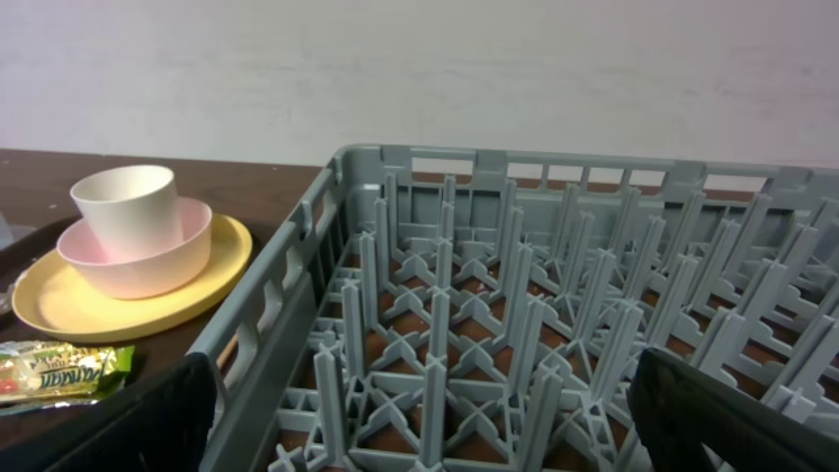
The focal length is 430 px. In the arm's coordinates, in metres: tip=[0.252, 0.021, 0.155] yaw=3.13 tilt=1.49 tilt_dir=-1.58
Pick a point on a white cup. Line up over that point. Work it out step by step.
White cup: pixel (135, 227)
Spot straight below the gripper: below the picture
Offset right in the picture ≈ -0.227 m
Offset up in the picture ≈ 0.229 m
Picture right, in the arm's axes = (cos(yaw), sin(yaw)) = (cos(3.13), sin(3.13)) = (-1.000, 0.012)
Picture up, in the arm's axes = (-sin(yaw), cos(yaw)) = (-0.012, -1.000)
Move = offset right × picture right + offset up × picture up = -0.227 × (-1.000, 0.012) + 0.229 × (-0.012, -1.000) = (0.224, -0.232) m
Target = tip + move = (0.252, 0.021) + (0.224, -0.232) = (0.476, -0.211) m
Length of the move = √(0.224² + (-0.232)²) = 0.322 m
Lined up to begin with (within 0.02 m)? 0.322 ≥ 0.02, so no
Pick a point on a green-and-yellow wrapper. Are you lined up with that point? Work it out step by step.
Green-and-yellow wrapper: pixel (50, 369)
Spot straight below the gripper: below the picture
Offset right in the picture ≈ -0.251 m
Offset up in the picture ≈ 0.136 m
Picture right, in the arm's axes = (cos(yaw), sin(yaw)) = (cos(3.13), sin(3.13)) = (-1.000, 0.012)
Picture up, in the arm's axes = (-sin(yaw), cos(yaw)) = (-0.012, -1.000)
Move = offset right × picture right + offset up × picture up = -0.251 × (-1.000, 0.012) + 0.136 × (-0.012, -1.000) = (0.249, -0.139) m
Target = tip + move = (0.252, 0.021) + (0.249, -0.139) = (0.501, -0.118) m
Length of the move = √(0.249² + (-0.139)²) = 0.285 m
Lined up (within 0.02 m)? 0.285 ≥ 0.02, so no
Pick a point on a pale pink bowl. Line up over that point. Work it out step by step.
Pale pink bowl: pixel (144, 277)
Spot straight below the gripper: below the picture
Offset right in the picture ≈ -0.221 m
Offset up in the picture ≈ 0.212 m
Picture right, in the arm's axes = (cos(yaw), sin(yaw)) = (cos(3.13), sin(3.13)) = (-1.000, 0.012)
Picture up, in the arm's axes = (-sin(yaw), cos(yaw)) = (-0.012, -1.000)
Move = offset right × picture right + offset up × picture up = -0.221 × (-1.000, 0.012) + 0.212 × (-0.012, -1.000) = (0.218, -0.215) m
Target = tip + move = (0.252, 0.021) + (0.218, -0.215) = (0.470, -0.194) m
Length of the move = √(0.218² + (-0.215)²) = 0.306 m
Lined up to begin with (within 0.02 m)? 0.306 ≥ 0.02, so no
